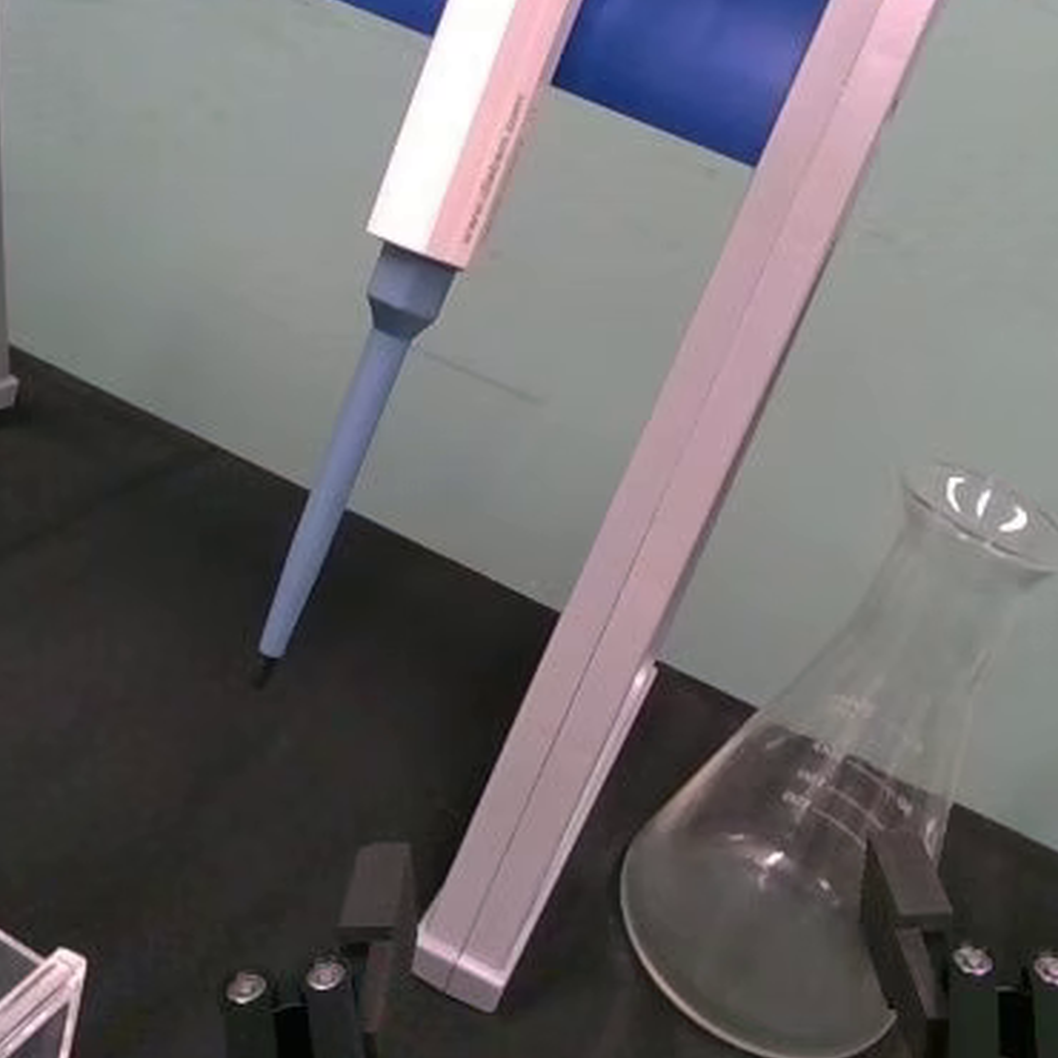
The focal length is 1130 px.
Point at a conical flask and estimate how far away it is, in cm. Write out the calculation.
Location: (747, 867)
Edges: (721, 1036), (942, 466)
Size in pixels = √((942 - 721)² + (1036 - 466)²) = 611 px
Physical size ≈ 15.5 cm
Depth = focal length × physical size / size in pixels = 1130 × 15.5 / 611 = 28.7 cm
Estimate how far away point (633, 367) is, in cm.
68.7
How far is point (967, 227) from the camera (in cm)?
58.4
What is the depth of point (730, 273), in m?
0.243
